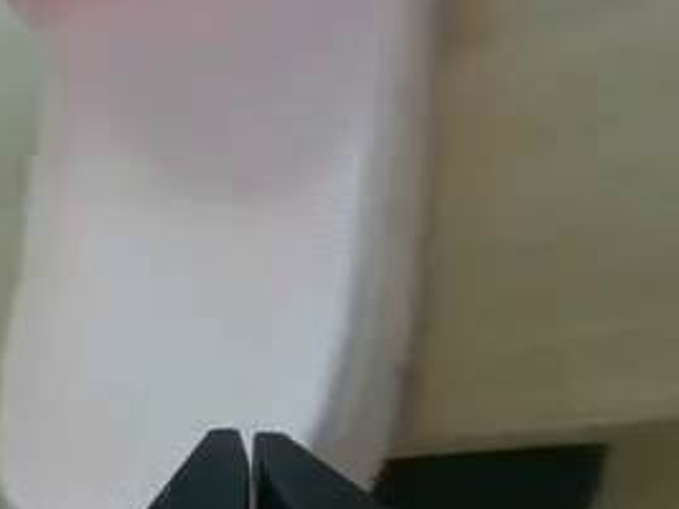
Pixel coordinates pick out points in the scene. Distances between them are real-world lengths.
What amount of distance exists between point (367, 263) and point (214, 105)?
5.2 centimetres

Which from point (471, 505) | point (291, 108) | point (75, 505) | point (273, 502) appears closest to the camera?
point (273, 502)

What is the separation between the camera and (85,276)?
6.35 inches

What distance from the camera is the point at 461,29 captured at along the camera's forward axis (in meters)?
0.179

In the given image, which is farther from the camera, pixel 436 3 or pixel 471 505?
pixel 471 505

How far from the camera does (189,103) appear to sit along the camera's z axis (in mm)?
172

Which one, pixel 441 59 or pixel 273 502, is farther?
pixel 441 59

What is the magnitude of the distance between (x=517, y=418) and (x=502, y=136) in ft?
0.176

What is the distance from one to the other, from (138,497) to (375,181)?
67 mm

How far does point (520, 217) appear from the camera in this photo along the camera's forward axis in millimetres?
156

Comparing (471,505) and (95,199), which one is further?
(471,505)

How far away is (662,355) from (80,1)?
146 mm

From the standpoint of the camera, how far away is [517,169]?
16.0cm

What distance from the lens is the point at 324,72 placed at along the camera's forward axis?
0.163 m

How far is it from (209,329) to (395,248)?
3.5 cm

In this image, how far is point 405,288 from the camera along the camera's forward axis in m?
0.153

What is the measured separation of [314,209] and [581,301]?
4.7 centimetres

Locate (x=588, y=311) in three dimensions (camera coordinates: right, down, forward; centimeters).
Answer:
(4.0, 1.0, 14.5)

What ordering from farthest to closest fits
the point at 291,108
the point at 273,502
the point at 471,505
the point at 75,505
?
the point at 471,505 → the point at 291,108 → the point at 75,505 → the point at 273,502

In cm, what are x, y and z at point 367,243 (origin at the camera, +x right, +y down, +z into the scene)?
(0.4, -0.2, 14.2)

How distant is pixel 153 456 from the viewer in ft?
0.442

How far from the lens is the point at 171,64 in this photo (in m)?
0.179

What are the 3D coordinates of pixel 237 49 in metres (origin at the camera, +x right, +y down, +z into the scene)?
(-0.022, -0.042, 0.174)
